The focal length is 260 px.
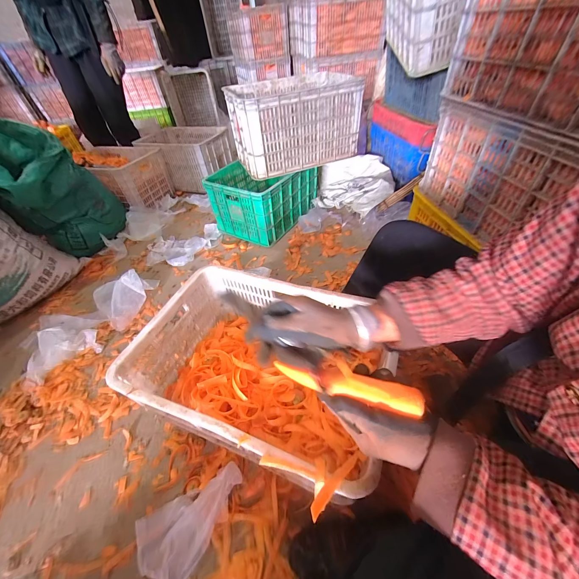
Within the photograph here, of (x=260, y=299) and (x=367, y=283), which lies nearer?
(x=367, y=283)

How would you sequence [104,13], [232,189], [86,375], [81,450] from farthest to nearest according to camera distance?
[104,13]
[232,189]
[86,375]
[81,450]

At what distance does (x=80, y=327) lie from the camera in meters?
0.886

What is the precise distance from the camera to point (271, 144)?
101.2cm

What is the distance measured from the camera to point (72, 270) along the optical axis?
1117 mm

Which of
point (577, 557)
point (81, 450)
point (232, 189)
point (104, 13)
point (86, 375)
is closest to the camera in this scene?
point (577, 557)

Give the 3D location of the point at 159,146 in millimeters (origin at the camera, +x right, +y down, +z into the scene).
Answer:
(-736, -810, 1450)

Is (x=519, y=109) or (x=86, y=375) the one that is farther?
(x=86, y=375)

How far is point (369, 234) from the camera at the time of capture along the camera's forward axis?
1108mm

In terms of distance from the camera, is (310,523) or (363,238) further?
(363,238)

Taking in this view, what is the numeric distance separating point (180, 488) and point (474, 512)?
1.978 feet

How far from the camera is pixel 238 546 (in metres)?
0.511

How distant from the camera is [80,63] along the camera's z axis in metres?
1.370

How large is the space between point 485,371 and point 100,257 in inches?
58.26

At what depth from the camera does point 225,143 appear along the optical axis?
5.213 ft

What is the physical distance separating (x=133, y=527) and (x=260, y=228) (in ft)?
3.196

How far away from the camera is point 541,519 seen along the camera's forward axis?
0.205 metres

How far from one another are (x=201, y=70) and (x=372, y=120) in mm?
1492

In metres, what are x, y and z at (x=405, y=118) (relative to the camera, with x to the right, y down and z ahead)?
(0.530, -0.780, 1.165)

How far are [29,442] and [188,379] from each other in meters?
0.497

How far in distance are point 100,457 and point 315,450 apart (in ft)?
1.851

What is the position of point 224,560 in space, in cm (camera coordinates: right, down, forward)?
(-12.8, 52.9, 49.9)

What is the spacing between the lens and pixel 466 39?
22.87 inches
